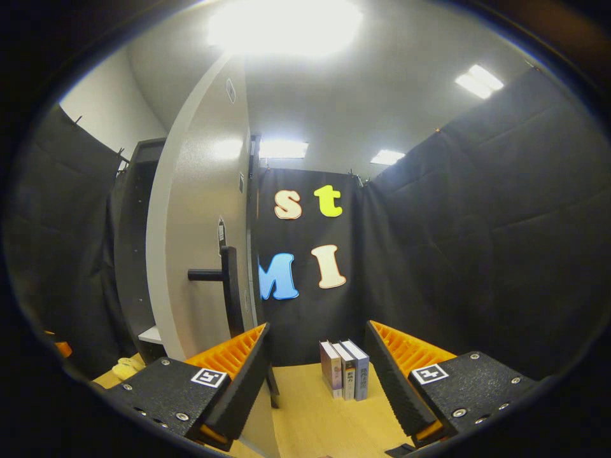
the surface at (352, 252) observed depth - 116.8 centimetres
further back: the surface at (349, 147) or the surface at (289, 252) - the surface at (349, 147)
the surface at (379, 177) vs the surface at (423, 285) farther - the surface at (379, 177)
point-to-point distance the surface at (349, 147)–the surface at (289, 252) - 240.3 centimetres
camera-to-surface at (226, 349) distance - 9.5 centimetres
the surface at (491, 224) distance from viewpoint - 48.5 centimetres
